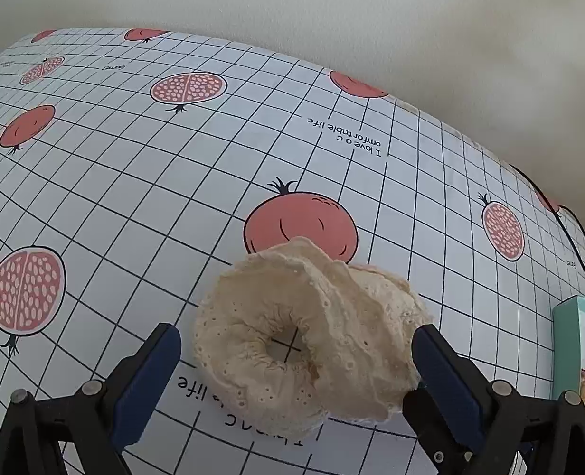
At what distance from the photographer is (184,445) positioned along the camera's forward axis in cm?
10.6

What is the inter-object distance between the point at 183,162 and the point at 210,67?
14.2 cm

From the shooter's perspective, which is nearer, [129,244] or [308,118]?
[129,244]

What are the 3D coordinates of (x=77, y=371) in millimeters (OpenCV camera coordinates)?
(-113, 69, 110)

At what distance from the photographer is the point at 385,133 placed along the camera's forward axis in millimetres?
250

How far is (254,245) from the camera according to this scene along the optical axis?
0.167 metres

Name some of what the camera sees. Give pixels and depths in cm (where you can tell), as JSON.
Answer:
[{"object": "cream lace scrunchie", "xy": [249, 346]}, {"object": "pomegranate-print tablecloth", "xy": [153, 185], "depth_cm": 17.4}, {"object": "tray", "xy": [566, 346]}]

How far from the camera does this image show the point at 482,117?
1.044 feet

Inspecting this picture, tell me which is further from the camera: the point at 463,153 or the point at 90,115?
the point at 463,153

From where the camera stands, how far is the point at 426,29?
0.262m

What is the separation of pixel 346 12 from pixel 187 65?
20.6 cm

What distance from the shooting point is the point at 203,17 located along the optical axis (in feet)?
1.083

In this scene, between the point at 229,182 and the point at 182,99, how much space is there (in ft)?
0.356

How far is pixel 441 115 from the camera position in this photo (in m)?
0.346

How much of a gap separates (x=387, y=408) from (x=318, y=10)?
16.04 inches

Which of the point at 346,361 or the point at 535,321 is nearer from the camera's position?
the point at 346,361

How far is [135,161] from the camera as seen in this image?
18.1cm

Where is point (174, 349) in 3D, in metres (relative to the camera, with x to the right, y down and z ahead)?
(-0.046, 0.043, 0.101)
